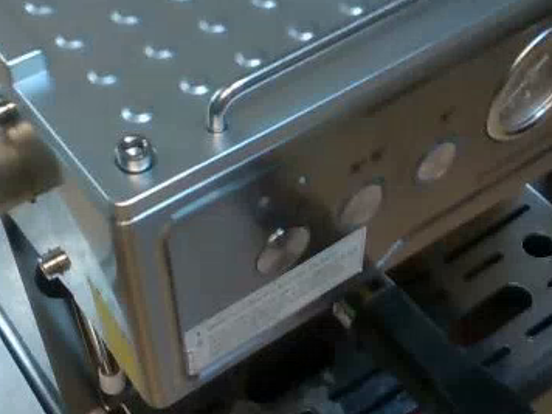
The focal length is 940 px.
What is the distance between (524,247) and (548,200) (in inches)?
1.39

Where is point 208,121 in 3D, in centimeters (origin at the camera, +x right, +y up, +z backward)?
(-1.7, 2.1, -23.6)

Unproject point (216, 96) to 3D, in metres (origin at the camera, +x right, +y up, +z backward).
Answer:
(-0.015, 0.027, -0.234)

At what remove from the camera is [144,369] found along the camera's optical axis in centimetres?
28.1

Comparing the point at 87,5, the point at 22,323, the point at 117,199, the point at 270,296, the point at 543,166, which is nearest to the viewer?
the point at 117,199

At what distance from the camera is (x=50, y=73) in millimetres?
250

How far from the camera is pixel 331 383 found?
19.62 inches

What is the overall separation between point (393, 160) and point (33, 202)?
0.384 ft

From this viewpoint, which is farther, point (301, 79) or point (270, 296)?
point (270, 296)

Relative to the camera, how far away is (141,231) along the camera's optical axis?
0.752ft

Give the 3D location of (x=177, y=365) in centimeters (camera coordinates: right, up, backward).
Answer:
(-3.0, -4.9, -28.9)

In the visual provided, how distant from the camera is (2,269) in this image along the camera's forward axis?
45.0 cm

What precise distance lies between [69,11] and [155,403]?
4.91 inches

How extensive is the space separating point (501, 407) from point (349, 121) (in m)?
0.134

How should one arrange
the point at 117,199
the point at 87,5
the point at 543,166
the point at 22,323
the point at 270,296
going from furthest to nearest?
the point at 22,323 → the point at 543,166 → the point at 270,296 → the point at 87,5 → the point at 117,199

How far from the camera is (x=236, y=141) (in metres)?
0.234

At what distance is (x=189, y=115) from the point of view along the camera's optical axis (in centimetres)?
23.9

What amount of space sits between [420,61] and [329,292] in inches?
3.69

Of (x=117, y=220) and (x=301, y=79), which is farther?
(x=301, y=79)

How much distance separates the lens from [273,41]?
0.254 metres

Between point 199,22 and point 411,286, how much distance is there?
309mm

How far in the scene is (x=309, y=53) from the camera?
247 millimetres

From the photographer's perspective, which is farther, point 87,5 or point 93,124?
point 87,5
